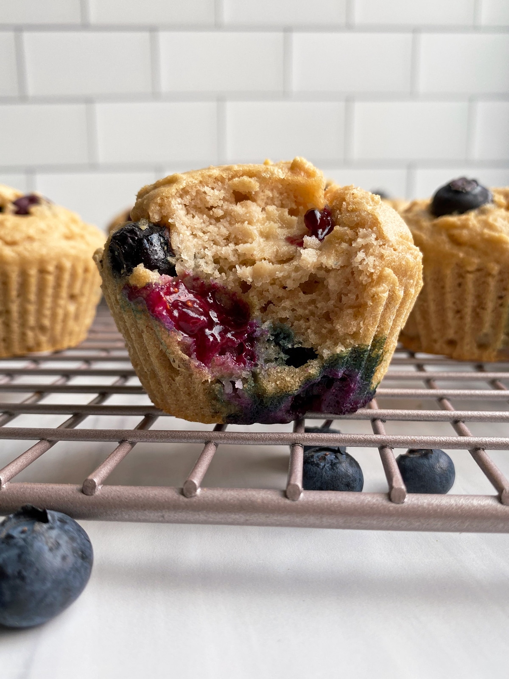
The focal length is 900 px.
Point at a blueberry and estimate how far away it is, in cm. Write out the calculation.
Pixel: (141, 249)
Edges: (109, 248), (172, 251)
Apparent span = √((172 − 109)² + (251 − 248)²) = 63 px
Real span ≈ 1.4 cm
Depth = focal length × real span ÷ apparent span = 900 × 1.4 ÷ 63 = 20.0 cm
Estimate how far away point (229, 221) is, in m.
0.207
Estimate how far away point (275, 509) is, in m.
0.167
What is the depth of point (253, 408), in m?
0.207
